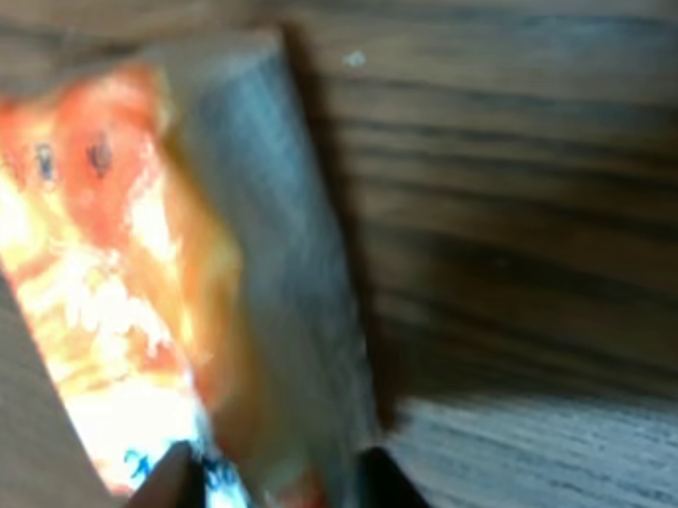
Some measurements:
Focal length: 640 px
### Find the depth of the spot at (590, 254).
About 0.082 m.

### Depth reading at the spot at (514, 246)?
About 0.085 m.

### So how far away from us is the spot at (228, 64) in this picture?
About 0.076 m.

### Looking at this photo, what's the depth of the spot at (586, 22)?
About 0.070 m.

### Can you measure the spot at (72, 95) to the spot at (586, 22)?
About 0.059 m.

